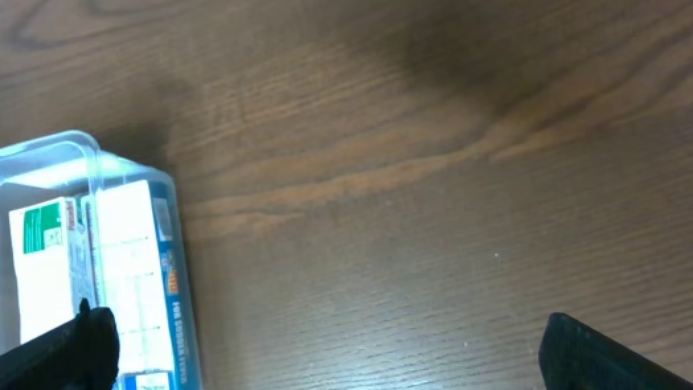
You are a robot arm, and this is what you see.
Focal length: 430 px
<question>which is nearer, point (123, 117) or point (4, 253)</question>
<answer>Point (4, 253).</answer>
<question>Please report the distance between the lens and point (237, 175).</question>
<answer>About 33.4 centimeters.</answer>
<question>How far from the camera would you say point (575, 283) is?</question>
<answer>About 27.9 centimeters.</answer>
